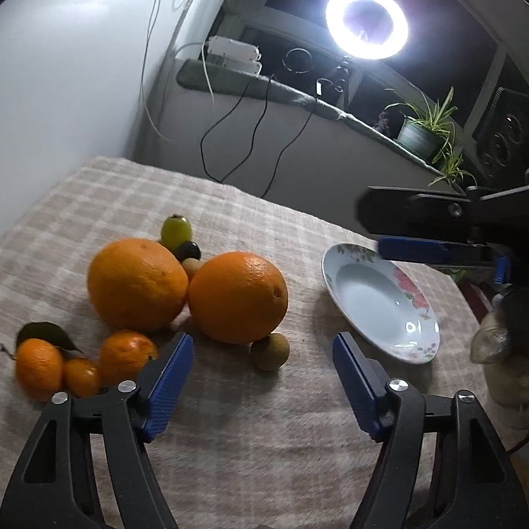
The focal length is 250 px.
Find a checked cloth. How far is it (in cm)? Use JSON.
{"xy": [269, 447], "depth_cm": 13.4}
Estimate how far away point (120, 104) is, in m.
0.349
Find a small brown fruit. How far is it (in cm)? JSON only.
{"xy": [270, 352], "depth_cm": 16.8}
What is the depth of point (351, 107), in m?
1.107
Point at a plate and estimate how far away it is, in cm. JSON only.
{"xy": [422, 337], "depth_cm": 25.1}
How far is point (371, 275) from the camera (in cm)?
31.6
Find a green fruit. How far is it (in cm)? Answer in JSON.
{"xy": [175, 230], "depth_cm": 23.0}
